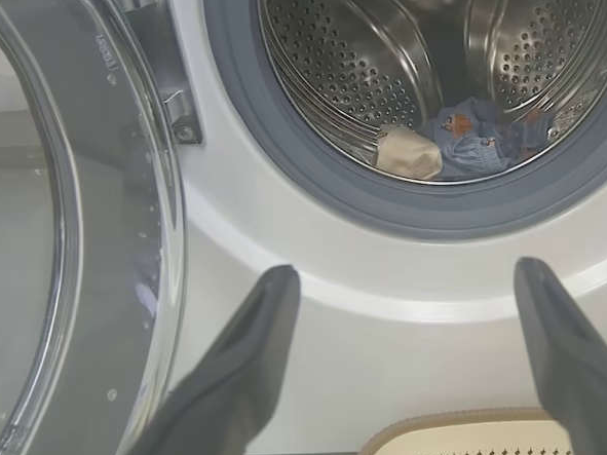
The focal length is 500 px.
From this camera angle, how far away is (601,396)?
0.06 meters

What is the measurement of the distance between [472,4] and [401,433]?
20.66 inches

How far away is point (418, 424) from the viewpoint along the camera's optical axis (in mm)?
446

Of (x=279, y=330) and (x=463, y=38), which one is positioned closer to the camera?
(x=279, y=330)

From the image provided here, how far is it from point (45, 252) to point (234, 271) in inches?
6.93

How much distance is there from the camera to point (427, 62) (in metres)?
0.66

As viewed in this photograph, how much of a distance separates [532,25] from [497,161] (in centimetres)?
27.7

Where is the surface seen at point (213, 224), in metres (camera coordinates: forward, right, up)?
(0.426, -0.068, 0.002)

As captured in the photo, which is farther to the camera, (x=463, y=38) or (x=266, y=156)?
(x=463, y=38)

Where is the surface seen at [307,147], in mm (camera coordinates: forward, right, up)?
(392, 5, 61)

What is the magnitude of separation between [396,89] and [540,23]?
209 mm

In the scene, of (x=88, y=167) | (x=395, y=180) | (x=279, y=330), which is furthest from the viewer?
(x=395, y=180)

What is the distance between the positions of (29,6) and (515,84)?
0.56m

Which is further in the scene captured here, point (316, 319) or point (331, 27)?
point (331, 27)

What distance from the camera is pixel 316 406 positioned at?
1.701ft

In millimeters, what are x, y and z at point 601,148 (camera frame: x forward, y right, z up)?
(342, 225, 60)

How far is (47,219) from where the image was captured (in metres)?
0.28

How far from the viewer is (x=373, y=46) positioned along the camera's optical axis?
0.68 m

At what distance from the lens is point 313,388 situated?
50.4 cm

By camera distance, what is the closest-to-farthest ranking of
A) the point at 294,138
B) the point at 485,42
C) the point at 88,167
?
1. the point at 88,167
2. the point at 294,138
3. the point at 485,42

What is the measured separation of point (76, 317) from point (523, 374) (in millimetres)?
379

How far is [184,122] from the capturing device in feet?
1.28

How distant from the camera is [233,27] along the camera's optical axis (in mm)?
349
